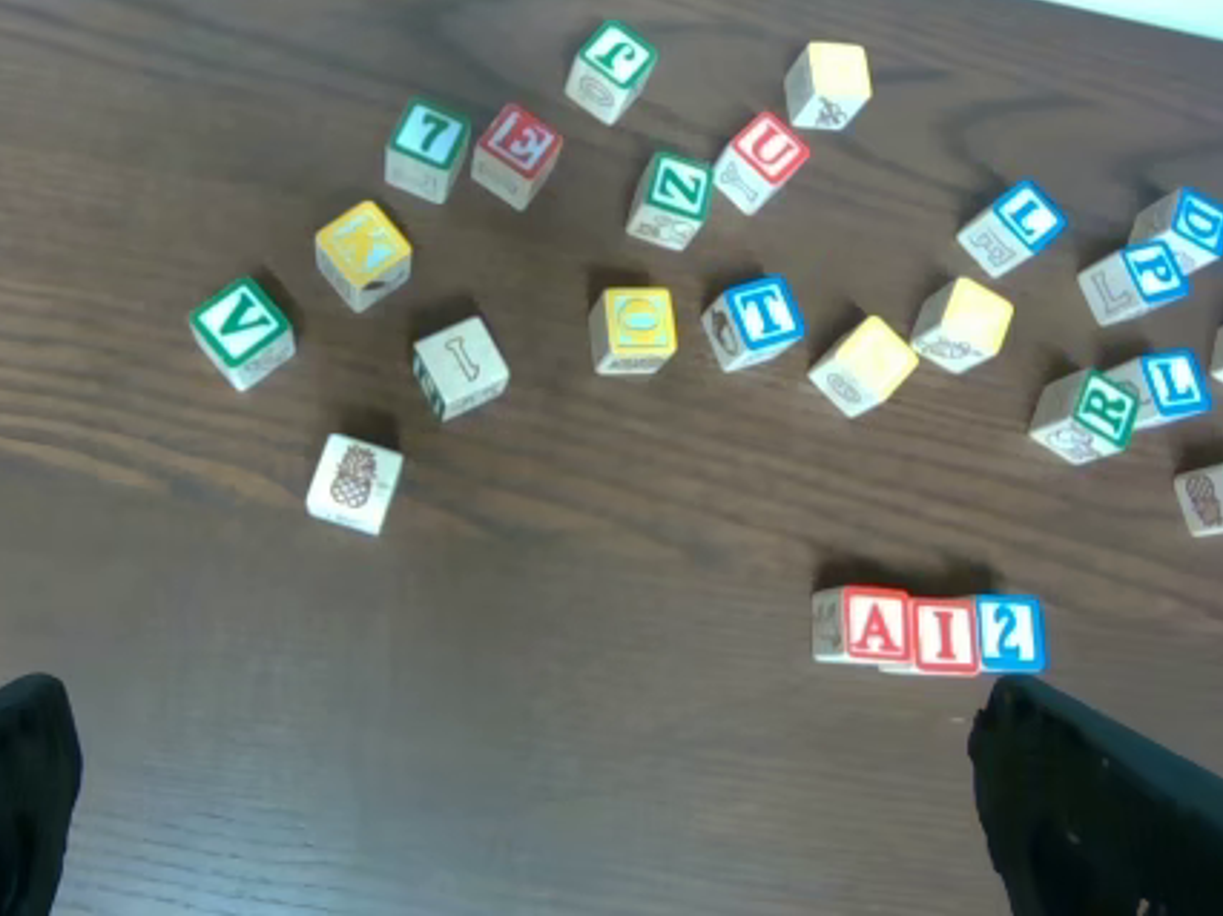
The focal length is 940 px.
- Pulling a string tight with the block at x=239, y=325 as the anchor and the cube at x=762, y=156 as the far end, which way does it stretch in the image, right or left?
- right
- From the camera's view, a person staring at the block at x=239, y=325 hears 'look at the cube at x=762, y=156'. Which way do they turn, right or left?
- right
